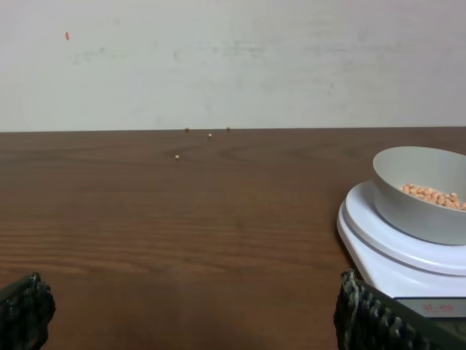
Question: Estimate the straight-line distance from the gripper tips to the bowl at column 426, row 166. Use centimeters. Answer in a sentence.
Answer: The bowl at column 426, row 166 lies roughly 35.7 cm from the fingertips.

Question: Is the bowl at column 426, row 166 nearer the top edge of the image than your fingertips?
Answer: Yes.

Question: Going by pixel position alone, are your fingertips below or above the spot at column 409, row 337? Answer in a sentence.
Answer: In the picture, the fingertips are above the spot at column 409, row 337.

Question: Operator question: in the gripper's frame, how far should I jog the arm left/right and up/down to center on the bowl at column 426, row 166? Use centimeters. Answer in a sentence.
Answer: To line the gripper up with the bowl at column 426, row 166 in its own frame, it should move 24.7 cm right and 6.6 cm down.

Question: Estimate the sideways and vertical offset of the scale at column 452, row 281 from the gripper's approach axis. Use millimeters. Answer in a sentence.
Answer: Aligning the claw with the scale at column 452, row 281 in the gripper's own frame takes 214 mm right and 121 mm down.

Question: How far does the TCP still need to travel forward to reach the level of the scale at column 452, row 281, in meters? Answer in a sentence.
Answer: Ignoring sideways offset, the scale at column 452, row 281 is ahead of the fingertips along the tool axis by 0.135 m.

